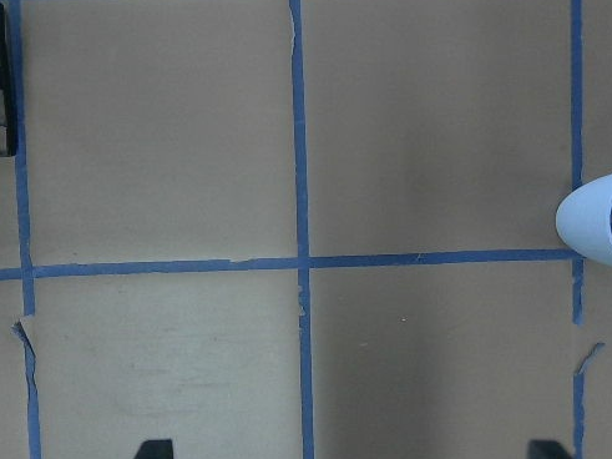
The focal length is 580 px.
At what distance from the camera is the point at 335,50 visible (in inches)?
19.73

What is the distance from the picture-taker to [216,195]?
0.501 metres

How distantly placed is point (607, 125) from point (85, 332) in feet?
1.602

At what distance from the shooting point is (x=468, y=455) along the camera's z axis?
0.507 metres

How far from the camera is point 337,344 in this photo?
0.504 metres

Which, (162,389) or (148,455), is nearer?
(148,455)

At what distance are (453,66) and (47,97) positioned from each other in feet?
1.144

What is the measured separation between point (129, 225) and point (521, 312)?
1.151 ft

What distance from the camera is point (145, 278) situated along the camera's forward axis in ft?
1.643

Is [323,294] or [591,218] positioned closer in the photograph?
[591,218]

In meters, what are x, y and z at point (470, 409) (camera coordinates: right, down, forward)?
(0.145, 0.159, 0.506)

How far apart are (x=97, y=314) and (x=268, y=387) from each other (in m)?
0.162

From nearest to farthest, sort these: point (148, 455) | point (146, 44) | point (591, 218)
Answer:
1. point (148, 455)
2. point (591, 218)
3. point (146, 44)

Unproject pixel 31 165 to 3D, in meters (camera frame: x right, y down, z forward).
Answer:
(-0.236, -0.055, 0.498)

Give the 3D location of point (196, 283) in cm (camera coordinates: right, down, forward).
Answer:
(-9.6, 4.7, 50.2)

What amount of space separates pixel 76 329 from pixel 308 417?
0.217m

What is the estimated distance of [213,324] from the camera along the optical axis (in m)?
0.502

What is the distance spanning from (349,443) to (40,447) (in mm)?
272

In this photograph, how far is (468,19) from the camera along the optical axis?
1.648 ft

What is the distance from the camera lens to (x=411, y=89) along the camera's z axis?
0.502 meters

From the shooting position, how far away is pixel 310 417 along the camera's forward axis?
505 mm

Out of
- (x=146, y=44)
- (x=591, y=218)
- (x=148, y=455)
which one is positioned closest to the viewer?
(x=148, y=455)

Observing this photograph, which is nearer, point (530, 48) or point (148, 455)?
point (148, 455)
